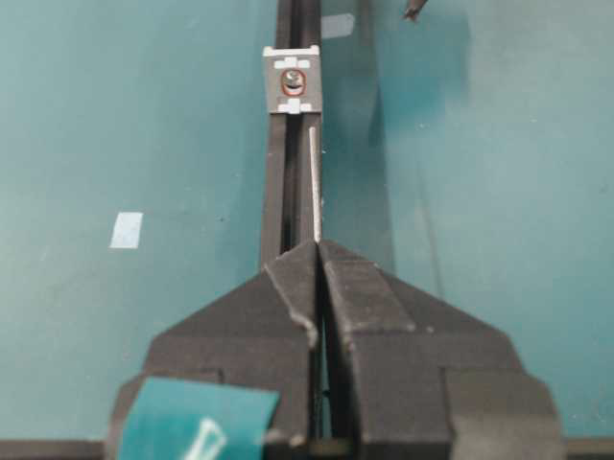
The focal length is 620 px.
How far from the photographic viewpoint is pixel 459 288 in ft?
0.749

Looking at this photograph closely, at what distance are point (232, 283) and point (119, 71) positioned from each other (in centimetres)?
14.0

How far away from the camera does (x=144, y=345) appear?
220 millimetres

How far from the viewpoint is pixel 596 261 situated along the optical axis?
0.232 m

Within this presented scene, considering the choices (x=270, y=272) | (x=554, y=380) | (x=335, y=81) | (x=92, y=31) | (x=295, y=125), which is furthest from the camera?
(x=92, y=31)

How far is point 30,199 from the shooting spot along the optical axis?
0.859 ft

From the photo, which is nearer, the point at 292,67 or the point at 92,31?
the point at 292,67

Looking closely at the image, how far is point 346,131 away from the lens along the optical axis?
0.278 m

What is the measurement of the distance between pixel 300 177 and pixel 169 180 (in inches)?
2.96

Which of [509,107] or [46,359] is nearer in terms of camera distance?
[46,359]

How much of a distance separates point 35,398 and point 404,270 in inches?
5.40

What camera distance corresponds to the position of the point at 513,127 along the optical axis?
27.5cm

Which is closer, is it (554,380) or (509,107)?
(554,380)

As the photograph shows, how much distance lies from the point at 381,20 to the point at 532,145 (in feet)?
0.358

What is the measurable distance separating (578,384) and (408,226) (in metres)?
0.083

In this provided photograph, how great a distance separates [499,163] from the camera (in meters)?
0.263

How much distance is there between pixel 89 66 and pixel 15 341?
5.94 inches

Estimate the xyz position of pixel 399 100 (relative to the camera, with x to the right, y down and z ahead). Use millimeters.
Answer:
(45, -64, 288)

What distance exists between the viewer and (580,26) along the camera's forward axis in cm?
31.4

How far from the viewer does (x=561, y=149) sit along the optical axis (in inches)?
10.48

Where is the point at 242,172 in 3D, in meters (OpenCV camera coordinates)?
(-0.026, -0.029, 0.265)

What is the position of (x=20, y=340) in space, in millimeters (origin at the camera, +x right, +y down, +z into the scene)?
(-101, 36, 224)

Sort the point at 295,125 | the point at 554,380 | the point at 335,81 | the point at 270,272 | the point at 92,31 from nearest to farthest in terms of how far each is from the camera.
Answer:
the point at 270,272 → the point at 554,380 → the point at 295,125 → the point at 335,81 → the point at 92,31
